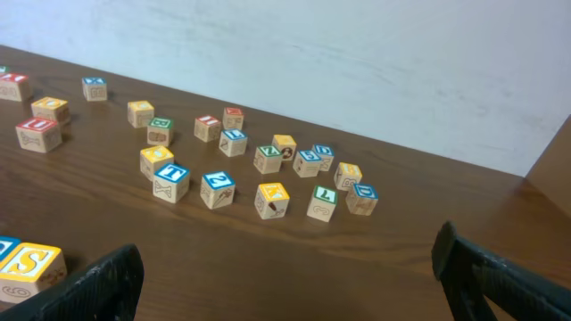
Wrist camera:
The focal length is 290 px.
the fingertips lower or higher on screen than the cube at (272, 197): Lower
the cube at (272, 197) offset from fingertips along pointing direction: 21 centimeters
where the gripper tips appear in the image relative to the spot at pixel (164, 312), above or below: Above
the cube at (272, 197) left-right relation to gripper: Left
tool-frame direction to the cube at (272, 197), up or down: Down
